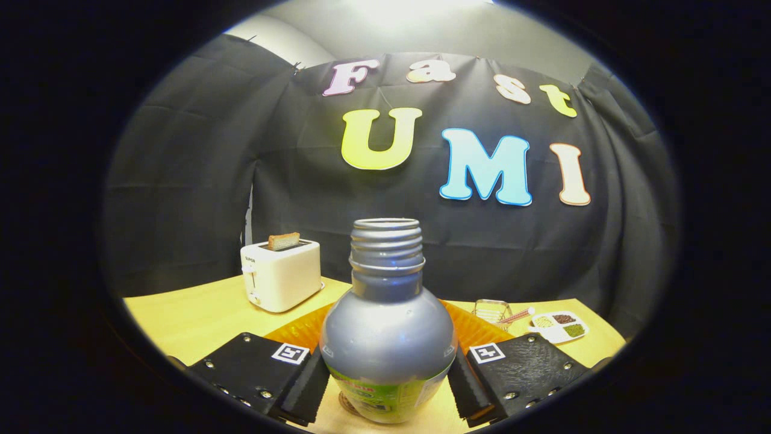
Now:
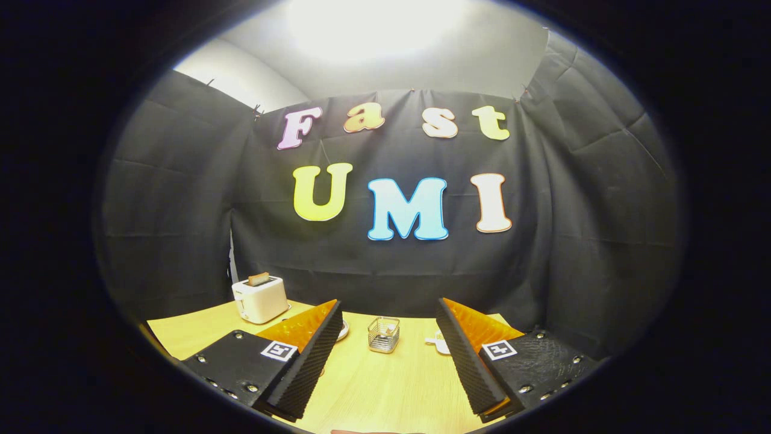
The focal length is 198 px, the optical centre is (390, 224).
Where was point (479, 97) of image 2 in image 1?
[541, 76]
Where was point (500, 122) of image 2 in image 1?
[566, 101]
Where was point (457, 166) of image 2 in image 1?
[535, 131]
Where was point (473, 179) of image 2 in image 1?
[553, 147]
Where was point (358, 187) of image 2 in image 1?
[427, 136]
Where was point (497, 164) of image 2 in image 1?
[571, 137]
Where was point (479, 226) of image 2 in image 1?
[562, 197]
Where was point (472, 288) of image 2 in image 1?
[549, 269]
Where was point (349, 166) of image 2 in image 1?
[418, 111]
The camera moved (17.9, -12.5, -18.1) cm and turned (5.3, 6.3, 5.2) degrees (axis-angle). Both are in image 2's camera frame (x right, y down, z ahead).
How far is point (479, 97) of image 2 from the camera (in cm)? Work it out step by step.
Match in image 1: (541, 76)
Lens distortion: too large to triangulate
Depth by eye ≈ 84.0 cm
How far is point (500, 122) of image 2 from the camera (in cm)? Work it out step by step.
Match in image 1: (566, 101)
Lens distortion: too large to triangulate
Depth by eye ≈ 80.8 cm
